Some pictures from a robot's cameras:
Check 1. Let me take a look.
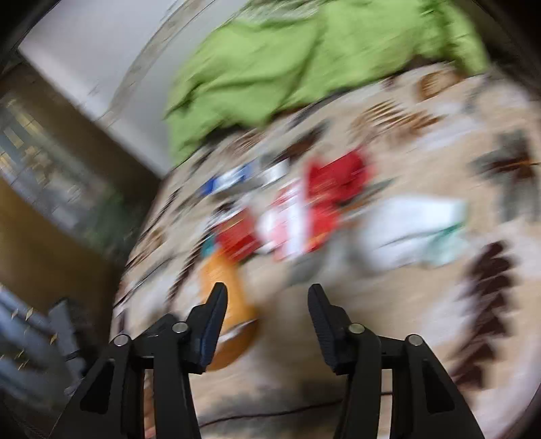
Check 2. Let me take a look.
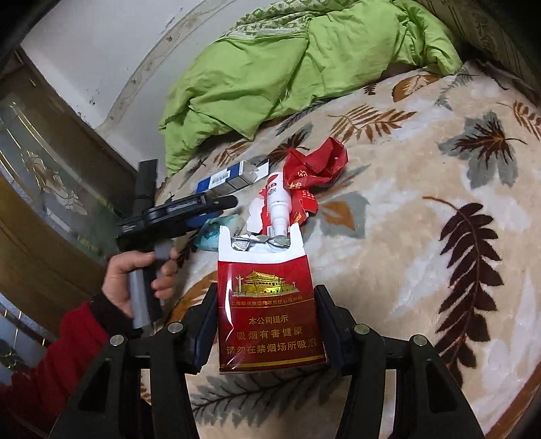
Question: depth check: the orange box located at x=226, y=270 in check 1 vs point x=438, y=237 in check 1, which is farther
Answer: orange box located at x=226, y=270 in check 1

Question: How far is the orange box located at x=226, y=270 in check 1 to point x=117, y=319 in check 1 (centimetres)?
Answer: 47.3

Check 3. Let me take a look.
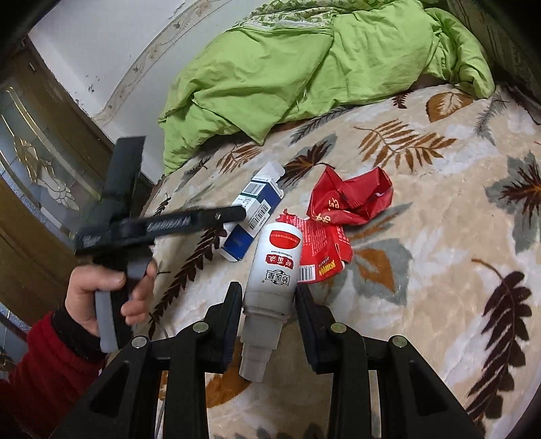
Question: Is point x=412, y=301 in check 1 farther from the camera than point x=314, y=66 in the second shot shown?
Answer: No

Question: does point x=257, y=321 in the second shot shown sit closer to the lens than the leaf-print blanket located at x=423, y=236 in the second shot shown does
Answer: Yes

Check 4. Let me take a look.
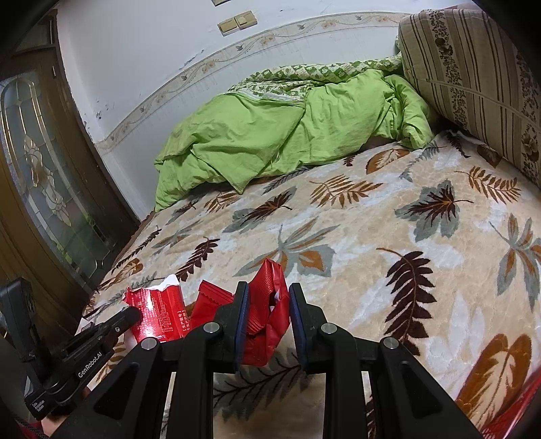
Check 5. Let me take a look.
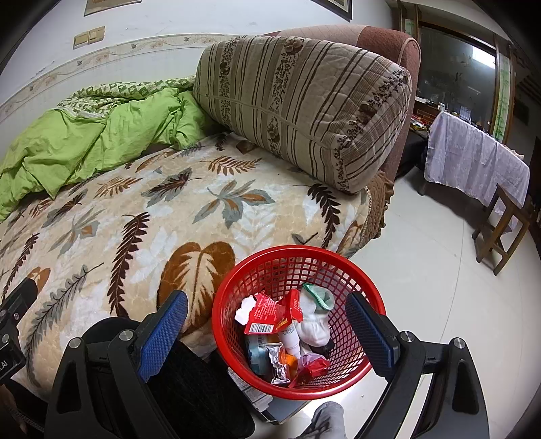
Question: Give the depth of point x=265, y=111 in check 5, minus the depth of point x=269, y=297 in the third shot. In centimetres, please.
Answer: 39.9

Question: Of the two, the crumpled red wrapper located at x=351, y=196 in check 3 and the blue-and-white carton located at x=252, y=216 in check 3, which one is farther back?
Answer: blue-and-white carton

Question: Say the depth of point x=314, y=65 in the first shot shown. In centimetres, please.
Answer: 36.3

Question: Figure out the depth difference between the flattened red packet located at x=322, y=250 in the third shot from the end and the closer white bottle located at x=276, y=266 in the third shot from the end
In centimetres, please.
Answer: 7.7

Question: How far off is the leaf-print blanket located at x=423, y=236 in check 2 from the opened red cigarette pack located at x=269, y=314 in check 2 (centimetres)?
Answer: 14.0

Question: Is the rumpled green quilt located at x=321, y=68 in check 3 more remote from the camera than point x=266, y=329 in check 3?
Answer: Yes

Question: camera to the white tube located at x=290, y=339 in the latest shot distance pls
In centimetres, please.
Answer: 27.9

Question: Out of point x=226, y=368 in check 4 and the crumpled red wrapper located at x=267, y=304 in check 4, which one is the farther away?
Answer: crumpled red wrapper located at x=267, y=304 in check 4

